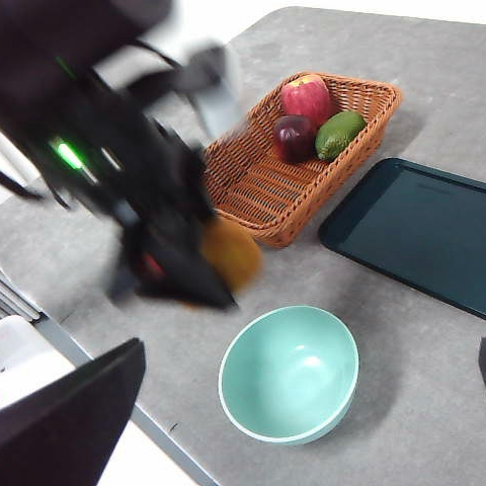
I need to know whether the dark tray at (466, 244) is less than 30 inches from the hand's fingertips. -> Yes.
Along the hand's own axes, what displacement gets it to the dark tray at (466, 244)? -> Right: 6.4 inches; down: 4.1 inches; forward: 13.5 inches.
